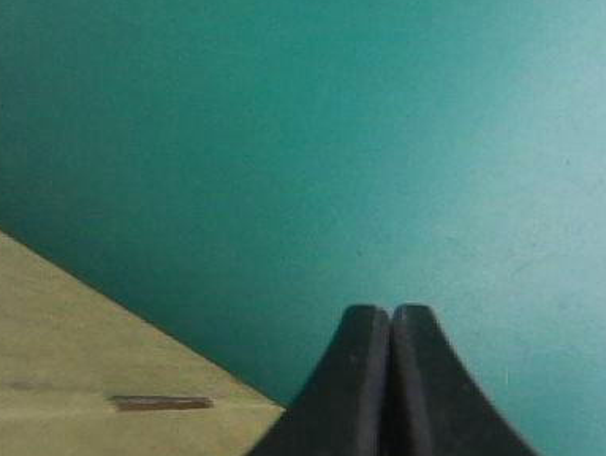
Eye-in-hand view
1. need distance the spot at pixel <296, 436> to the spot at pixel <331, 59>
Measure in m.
0.31
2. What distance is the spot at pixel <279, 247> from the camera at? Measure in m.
0.37
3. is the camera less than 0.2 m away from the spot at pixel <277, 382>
No.
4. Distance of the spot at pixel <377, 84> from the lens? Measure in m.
0.37
